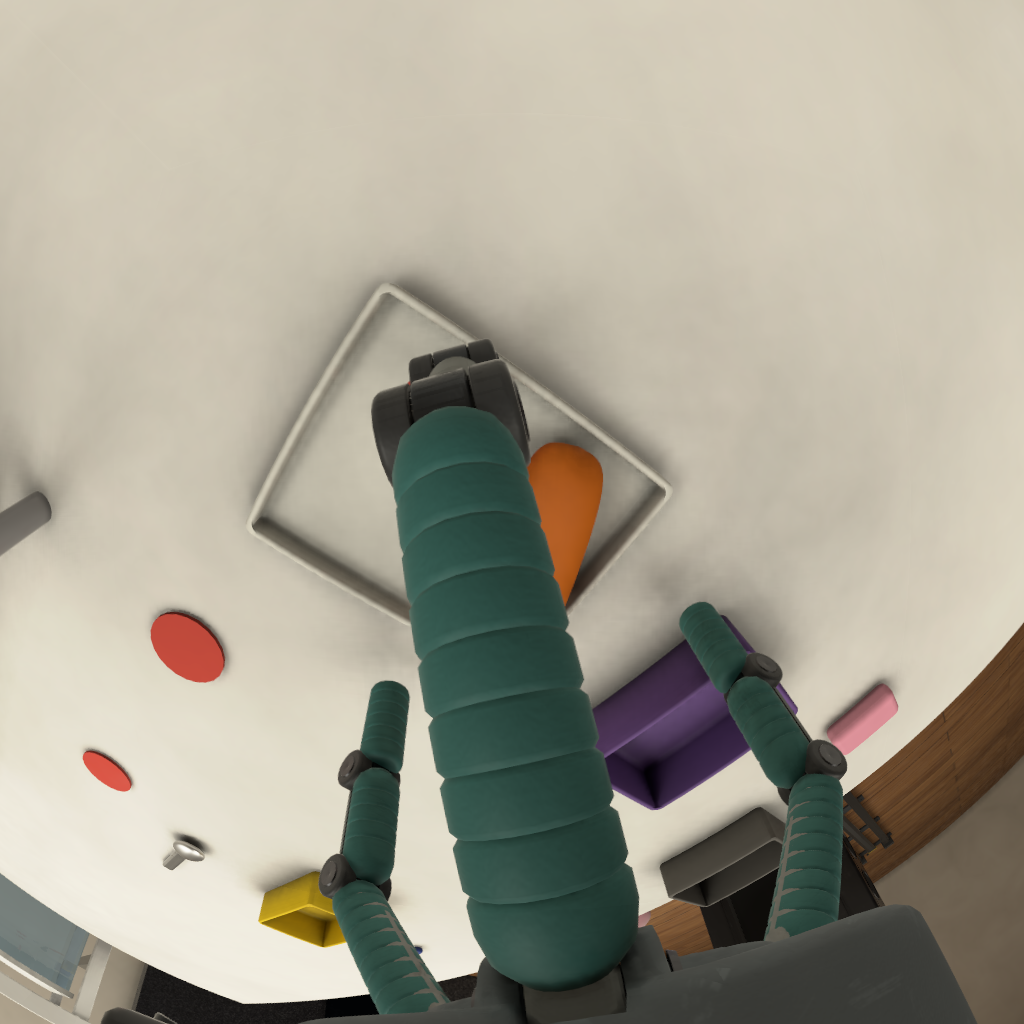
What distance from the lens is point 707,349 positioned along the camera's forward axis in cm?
16.5

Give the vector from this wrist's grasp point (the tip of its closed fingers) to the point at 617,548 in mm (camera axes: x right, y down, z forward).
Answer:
(35, -12, 6)

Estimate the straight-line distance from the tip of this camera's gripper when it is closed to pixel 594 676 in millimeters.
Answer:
74

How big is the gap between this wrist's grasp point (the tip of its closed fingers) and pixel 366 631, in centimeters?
7.2

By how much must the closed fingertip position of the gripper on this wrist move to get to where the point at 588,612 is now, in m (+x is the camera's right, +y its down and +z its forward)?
(0.028, 0.016, 0.029)

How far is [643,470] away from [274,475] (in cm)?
12.5

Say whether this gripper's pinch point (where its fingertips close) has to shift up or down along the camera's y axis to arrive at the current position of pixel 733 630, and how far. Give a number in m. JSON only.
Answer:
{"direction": "down", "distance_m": 0.025}

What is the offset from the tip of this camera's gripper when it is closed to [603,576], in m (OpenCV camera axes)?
(0.033, 0.001, 0.023)

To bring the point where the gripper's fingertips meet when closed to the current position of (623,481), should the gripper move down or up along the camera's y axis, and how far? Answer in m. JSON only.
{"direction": "up", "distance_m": 0.036}

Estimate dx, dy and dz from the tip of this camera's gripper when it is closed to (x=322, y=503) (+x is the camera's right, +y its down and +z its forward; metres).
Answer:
(-0.071, -0.028, -0.001)

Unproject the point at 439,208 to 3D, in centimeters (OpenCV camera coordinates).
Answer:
(-2.3, -9.6, 14.0)

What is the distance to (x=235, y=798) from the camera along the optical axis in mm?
244

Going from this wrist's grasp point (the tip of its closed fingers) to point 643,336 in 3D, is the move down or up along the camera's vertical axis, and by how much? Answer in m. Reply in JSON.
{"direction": "up", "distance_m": 0.084}

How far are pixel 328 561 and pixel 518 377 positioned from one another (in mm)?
97

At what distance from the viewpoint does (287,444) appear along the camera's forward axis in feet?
0.507

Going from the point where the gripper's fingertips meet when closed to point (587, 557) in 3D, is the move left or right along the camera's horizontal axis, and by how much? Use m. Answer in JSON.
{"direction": "right", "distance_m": 0.025}

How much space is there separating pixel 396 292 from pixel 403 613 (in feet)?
0.373

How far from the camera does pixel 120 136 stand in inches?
4.39

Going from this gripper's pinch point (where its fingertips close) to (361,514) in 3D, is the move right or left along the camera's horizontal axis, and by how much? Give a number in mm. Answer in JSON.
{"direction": "left", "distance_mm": 57}

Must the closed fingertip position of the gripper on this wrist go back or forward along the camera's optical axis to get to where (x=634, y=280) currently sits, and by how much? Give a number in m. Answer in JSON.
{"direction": "back", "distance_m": 0.020}
